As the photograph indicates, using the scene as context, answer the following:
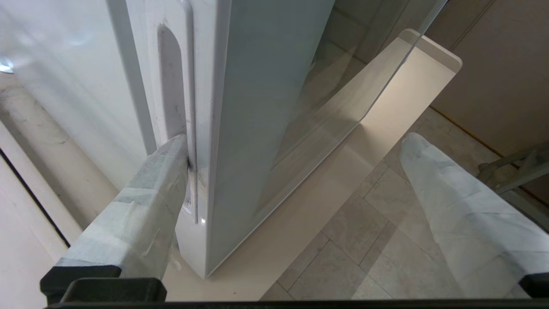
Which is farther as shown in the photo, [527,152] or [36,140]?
[527,152]

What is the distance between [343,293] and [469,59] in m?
1.64

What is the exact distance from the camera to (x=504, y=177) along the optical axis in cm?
187.2

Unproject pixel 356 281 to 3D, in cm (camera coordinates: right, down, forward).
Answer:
(39.0, 59.5, 134.4)

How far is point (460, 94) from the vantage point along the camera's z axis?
1.95m

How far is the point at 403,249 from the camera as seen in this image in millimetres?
1492

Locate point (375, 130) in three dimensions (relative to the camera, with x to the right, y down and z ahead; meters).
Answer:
(0.192, -0.053, 0.535)

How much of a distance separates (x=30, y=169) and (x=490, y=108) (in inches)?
93.00

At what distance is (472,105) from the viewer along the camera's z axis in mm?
1950

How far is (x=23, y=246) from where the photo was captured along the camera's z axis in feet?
0.99

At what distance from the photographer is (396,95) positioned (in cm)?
61.8

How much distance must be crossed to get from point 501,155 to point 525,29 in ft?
2.90

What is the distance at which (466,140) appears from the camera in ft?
6.81

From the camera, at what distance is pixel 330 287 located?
129.7 cm

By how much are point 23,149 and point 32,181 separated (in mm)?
72

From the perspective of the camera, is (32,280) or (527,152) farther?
(527,152)

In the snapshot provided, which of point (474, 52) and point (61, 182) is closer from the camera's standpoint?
point (61, 182)

